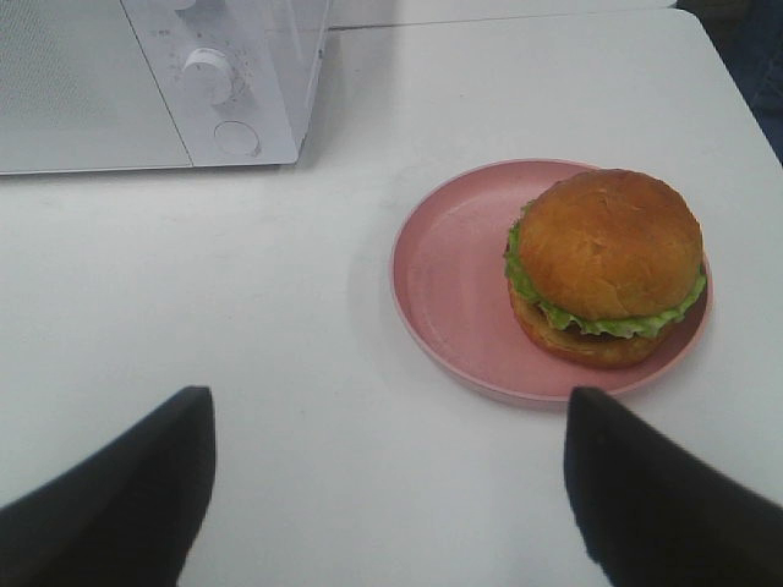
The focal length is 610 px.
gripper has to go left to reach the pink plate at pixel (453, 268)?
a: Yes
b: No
b
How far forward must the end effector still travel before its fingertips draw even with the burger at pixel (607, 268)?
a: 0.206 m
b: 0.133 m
a
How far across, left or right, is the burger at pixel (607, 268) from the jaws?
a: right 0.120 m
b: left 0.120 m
a
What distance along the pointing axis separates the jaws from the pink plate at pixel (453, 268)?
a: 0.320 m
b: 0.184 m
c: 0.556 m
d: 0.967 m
a
